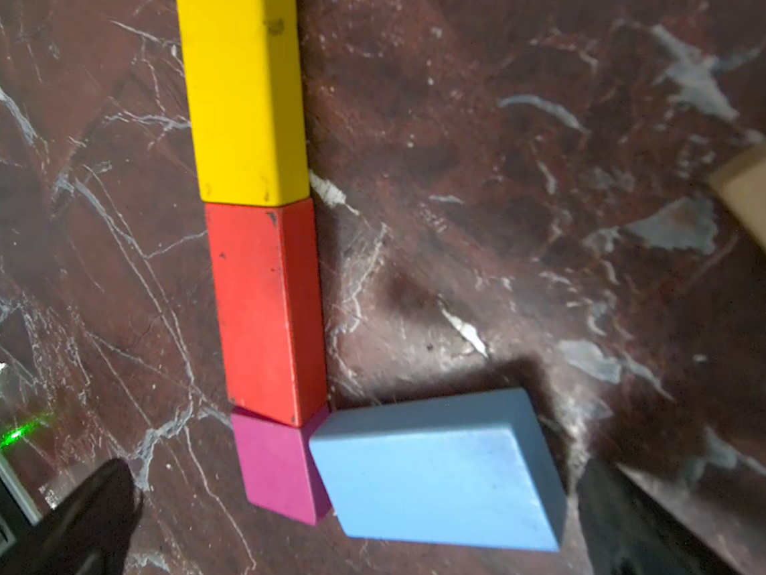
the red block at [263, 239] length ... 6 cm.
the magenta cube range from camera ... 14 cm.
the red block at [263, 239] breadth ... 3 cm.
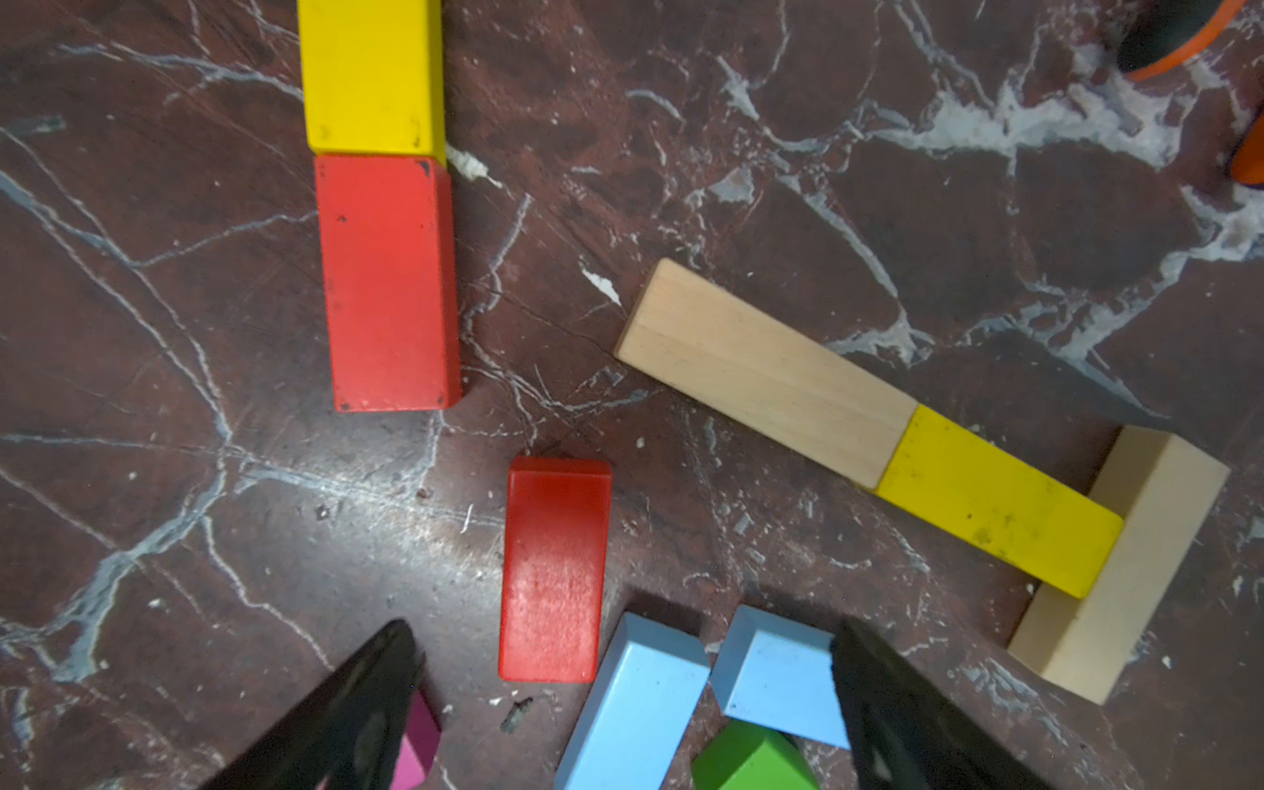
the small painted red block at [559, 492] length ... 6 cm.
the small painted red block at [559, 492] range from camera ... 13 cm.
the small painted red block at [559, 492] breadth ... 3 cm.
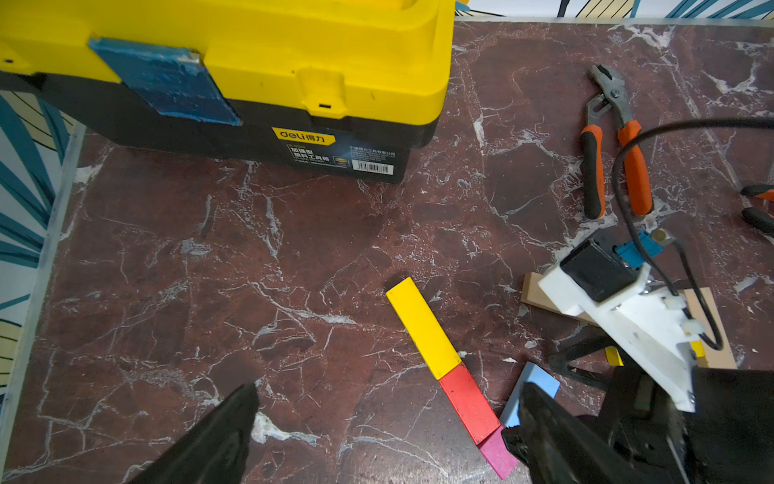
the toolbox range from camera ... 17 cm.
the joined yellow bar at [433, 345] breadth ... 3 cm.
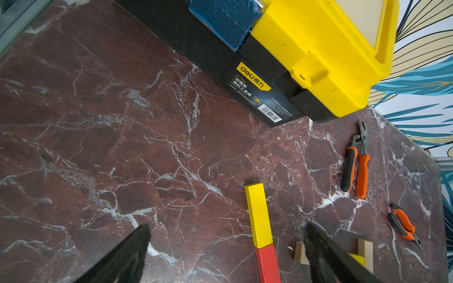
the toolbox range from camera ... 16 cm.
